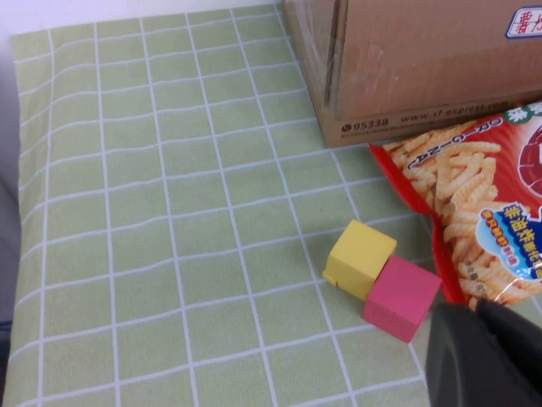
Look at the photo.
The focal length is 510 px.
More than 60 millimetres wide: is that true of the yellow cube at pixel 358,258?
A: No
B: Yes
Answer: A
